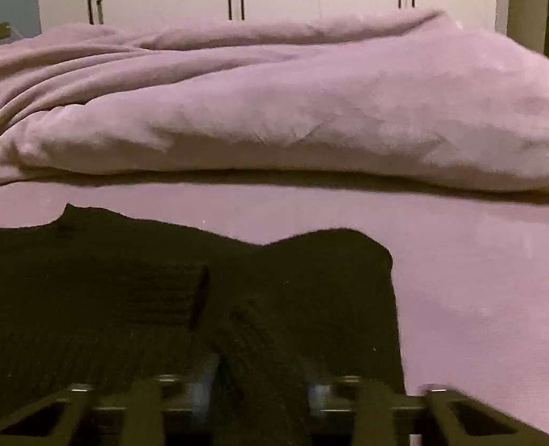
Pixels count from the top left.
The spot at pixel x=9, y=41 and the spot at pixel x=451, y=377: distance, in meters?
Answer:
Around 2.363m
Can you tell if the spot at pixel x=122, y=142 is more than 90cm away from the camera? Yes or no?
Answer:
No
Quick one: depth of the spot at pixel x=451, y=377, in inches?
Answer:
Around 6.9in
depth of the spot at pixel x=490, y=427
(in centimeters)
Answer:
Around 6.7cm
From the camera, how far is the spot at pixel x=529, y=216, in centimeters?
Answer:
Around 31.9cm
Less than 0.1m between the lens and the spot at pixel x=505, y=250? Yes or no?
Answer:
No
